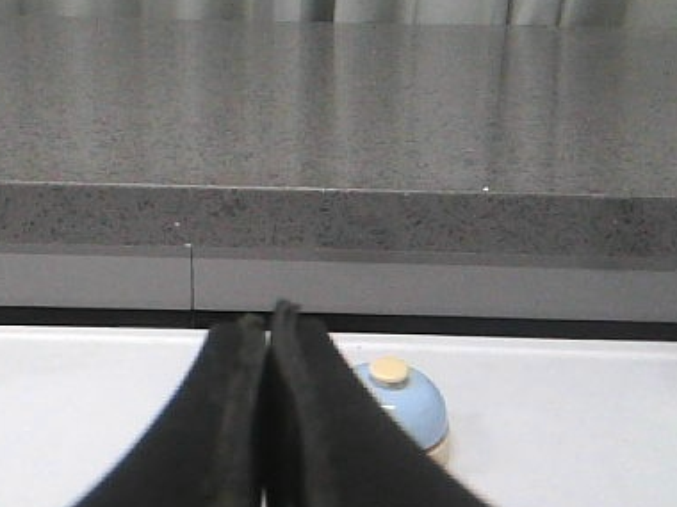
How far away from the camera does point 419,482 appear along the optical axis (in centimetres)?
8.1

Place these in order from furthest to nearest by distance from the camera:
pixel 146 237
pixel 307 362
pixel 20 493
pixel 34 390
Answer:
pixel 146 237, pixel 34 390, pixel 20 493, pixel 307 362

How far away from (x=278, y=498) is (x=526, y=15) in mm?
1076

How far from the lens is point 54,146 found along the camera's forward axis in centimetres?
57.2

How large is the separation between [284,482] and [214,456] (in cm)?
1.6

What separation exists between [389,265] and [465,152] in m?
0.101

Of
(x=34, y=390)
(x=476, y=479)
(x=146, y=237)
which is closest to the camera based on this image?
(x=476, y=479)

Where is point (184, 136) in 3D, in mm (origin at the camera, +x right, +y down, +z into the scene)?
(-108, -83, 605)

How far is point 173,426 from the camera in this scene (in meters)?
0.092

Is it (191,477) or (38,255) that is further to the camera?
(38,255)

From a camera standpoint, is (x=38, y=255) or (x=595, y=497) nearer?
(x=595, y=497)

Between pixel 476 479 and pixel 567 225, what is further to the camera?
pixel 567 225

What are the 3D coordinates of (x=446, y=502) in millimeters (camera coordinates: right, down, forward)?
(9, 21, 77)

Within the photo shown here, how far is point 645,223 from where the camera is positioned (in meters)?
0.529

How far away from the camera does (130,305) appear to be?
1.828 feet

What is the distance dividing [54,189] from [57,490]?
18.0 cm

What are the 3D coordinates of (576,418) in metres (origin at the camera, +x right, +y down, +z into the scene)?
(0.125, 0.087, 0.488)

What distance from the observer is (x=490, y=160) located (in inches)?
22.68

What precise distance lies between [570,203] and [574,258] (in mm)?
39

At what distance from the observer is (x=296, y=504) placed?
87mm

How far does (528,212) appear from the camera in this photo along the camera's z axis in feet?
1.720

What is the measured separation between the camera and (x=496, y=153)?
0.589 metres

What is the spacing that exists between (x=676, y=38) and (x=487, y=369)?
661 mm
